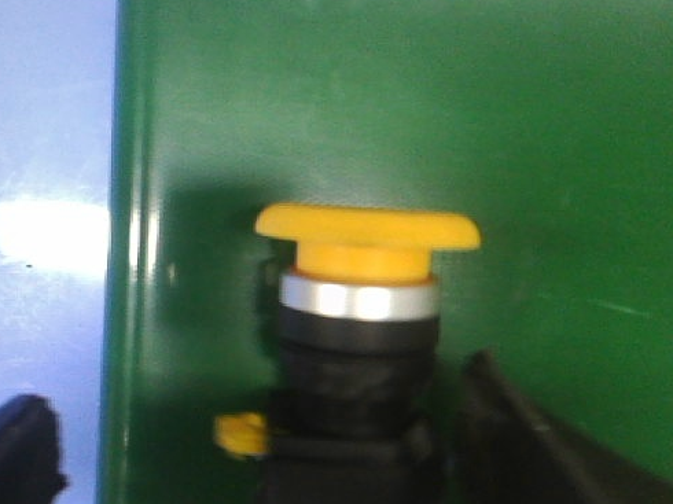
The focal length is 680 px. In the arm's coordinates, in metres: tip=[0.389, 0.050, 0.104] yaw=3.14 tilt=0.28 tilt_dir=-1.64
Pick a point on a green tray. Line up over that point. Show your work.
Green tray: at (529, 109)
Where the gripper would land: (255, 474)
Offset right in the picture ≈ 0.054 m
Offset up in the picture ≈ 0.068 m
Picture right, in the arm's axes = (cos(yaw), sin(yaw)) = (cos(3.14), sin(3.14)) = (-1.000, 0.002)
Picture up, in the arm's axes = (-sin(yaw), cos(yaw)) = (-0.002, -1.000)
Move = offset right * picture right + offset up * picture up = 0.054 * (-1.000, 0.002) + 0.068 * (-0.002, -1.000) = (-0.054, -0.068) m
New position = tip + move = (0.389, 0.050) + (-0.054, -0.068) = (0.335, -0.018) m
Distance to move = sqrt((-0.054)^2 + (-0.068)^2) = 0.087 m
Lined up before the move (within 0.02 m)? 0.087 >= 0.02, so no
